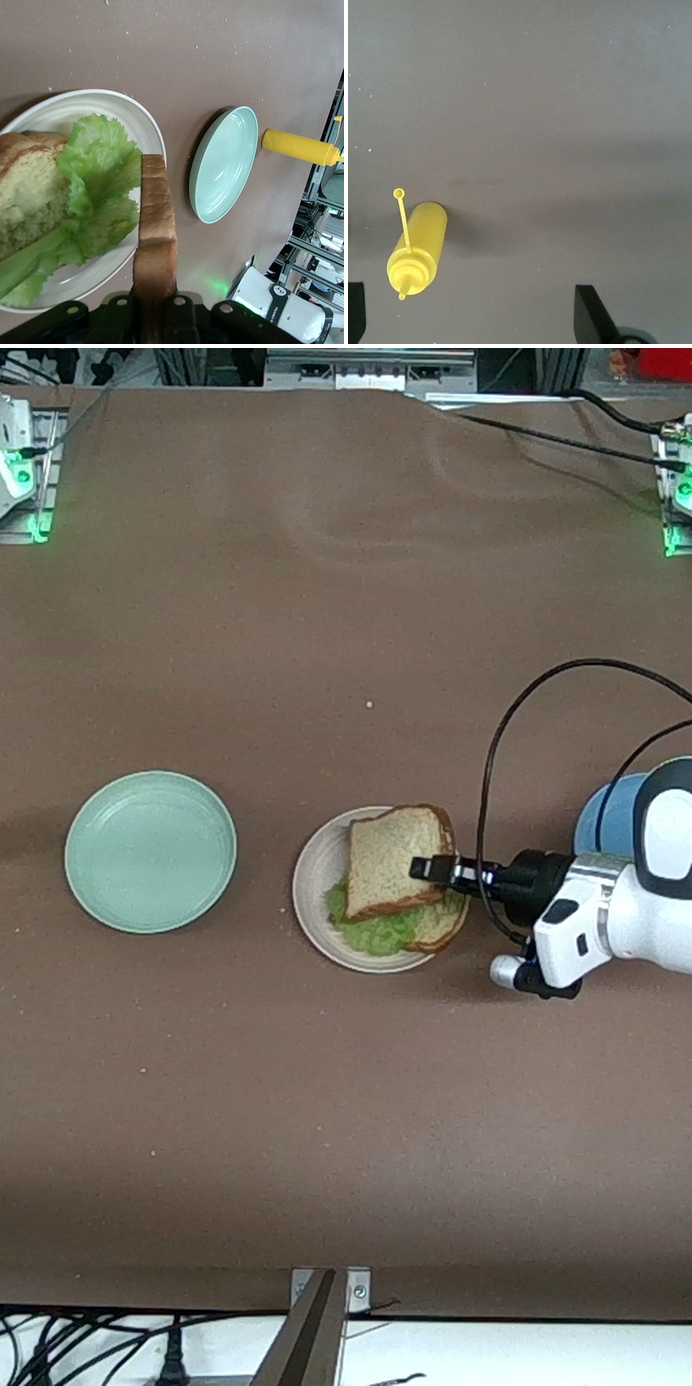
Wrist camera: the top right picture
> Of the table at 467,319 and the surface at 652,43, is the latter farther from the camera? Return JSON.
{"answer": false}
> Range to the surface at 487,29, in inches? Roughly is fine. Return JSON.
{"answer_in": 17}
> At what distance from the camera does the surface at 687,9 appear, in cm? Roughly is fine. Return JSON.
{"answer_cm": 43}
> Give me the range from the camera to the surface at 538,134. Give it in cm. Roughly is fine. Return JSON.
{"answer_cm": 46}
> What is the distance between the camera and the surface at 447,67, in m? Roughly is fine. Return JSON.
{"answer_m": 0.43}
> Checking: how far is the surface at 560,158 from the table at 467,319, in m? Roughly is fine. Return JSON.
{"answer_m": 0.27}
